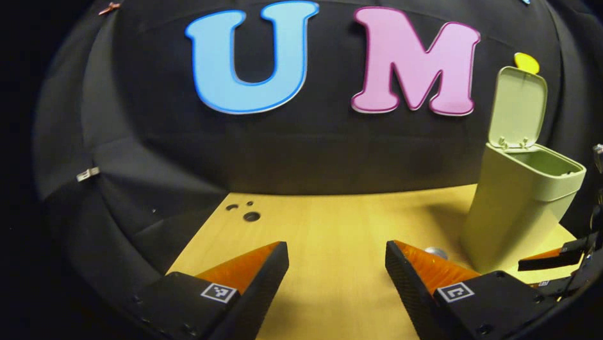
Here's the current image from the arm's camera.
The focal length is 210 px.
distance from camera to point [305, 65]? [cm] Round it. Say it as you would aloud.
Forty-two centimetres.
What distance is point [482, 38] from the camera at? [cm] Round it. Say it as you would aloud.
Twenty-seven centimetres.
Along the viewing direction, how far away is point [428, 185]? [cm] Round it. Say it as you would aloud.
Fifty-eight centimetres.
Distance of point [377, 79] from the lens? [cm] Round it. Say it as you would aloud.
Forty-two centimetres.
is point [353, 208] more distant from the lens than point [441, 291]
Yes.
